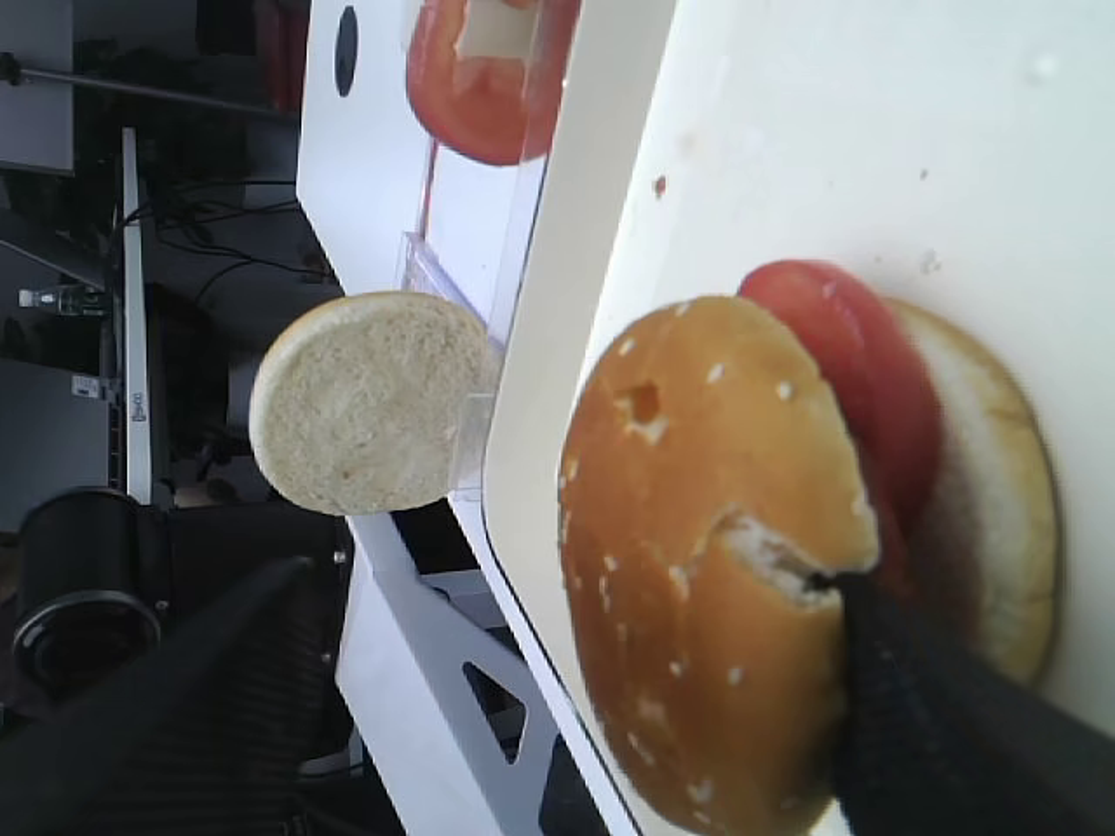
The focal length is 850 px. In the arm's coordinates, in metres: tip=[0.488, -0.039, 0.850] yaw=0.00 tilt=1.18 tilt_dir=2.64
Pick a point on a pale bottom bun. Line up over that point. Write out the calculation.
Pale bottom bun: at (993, 505)
Going straight down, the gripper lands at: (615, 622)
Gap right in the image ~ 0.018 m
Gap up in the image ~ 0.017 m
Image right, in the arm's axes = (cos(yaw), sin(yaw)) = (cos(0.00), sin(0.00)) = (1.000, 0.000)
Image up, in the arm's axes = (-sin(yaw), cos(yaw)) = (0.000, 1.000)
Move = gap right * image right + gap up * image up = 0.018 * (1.000, 0.000) + 0.017 * (0.000, 1.000) = (0.018, 0.017) m
Goal = tip + move = (0.488, -0.039) + (0.018, 0.017) = (0.506, -0.022) m
Length of the move = sqrt(0.018**2 + 0.017**2) = 0.025 m
Lined up to begin with (within 0.02 m)? 0.025 >= 0.02, so no
